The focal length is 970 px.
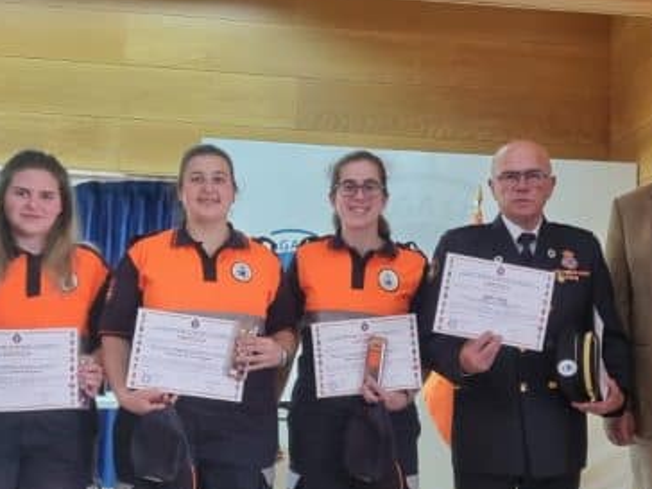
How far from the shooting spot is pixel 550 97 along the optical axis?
22.7 ft

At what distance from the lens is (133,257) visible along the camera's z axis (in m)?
2.59

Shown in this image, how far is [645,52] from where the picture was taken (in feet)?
20.7

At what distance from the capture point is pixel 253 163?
6.46m

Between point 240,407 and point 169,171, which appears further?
point 169,171

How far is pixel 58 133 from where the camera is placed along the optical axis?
6695mm

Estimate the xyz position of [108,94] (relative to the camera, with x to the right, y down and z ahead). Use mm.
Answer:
(-1464, -1009, 6733)

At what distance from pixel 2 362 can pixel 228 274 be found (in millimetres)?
598

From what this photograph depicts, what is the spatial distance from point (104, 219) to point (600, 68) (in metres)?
3.64

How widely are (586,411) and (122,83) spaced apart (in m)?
4.93

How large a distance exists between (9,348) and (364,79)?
475 centimetres

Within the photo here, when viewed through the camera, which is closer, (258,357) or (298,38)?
(258,357)

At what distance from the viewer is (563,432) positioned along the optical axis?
253 centimetres

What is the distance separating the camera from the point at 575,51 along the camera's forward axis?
691 cm

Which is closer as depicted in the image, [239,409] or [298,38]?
[239,409]

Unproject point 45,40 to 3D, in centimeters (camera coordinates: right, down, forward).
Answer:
(-186, -135, 670)

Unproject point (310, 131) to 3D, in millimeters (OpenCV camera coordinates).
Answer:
(-100, -774, 6793)

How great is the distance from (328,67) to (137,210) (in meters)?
1.65

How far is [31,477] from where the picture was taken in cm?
251

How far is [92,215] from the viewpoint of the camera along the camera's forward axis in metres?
6.78

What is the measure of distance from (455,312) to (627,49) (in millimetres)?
4721
